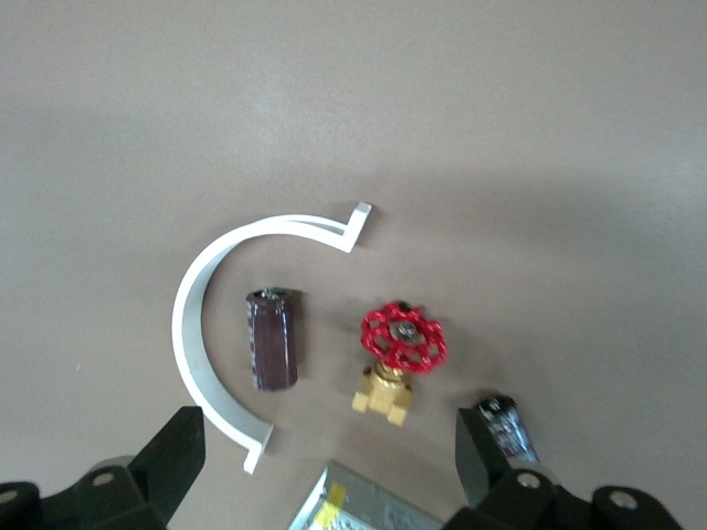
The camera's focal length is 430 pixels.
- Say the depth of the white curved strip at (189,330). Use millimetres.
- roughly 290 mm
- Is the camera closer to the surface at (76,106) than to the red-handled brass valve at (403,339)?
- no
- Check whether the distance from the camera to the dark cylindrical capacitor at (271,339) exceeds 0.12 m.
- yes
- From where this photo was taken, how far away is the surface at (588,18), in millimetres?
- roughly 223 mm
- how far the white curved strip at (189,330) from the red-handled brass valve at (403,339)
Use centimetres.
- roughly 14.8 cm
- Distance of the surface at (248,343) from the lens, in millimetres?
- roughly 299 mm
